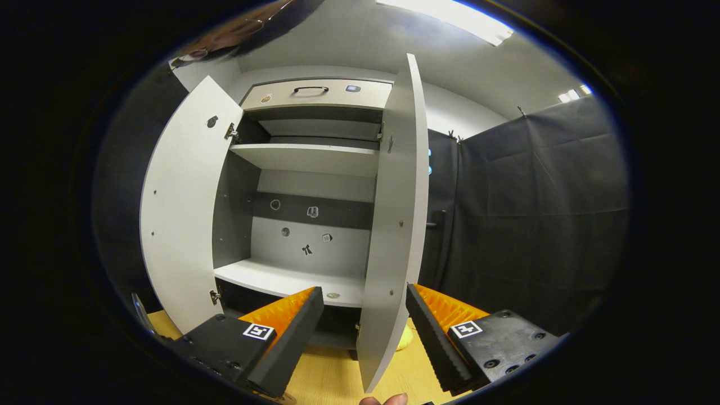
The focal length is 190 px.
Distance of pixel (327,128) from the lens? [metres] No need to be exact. 0.63
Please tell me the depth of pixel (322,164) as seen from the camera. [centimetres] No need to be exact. 62
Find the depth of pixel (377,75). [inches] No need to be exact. 56
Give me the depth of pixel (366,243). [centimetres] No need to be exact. 74
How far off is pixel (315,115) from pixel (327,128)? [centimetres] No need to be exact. 12
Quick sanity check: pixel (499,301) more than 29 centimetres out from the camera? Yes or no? Yes
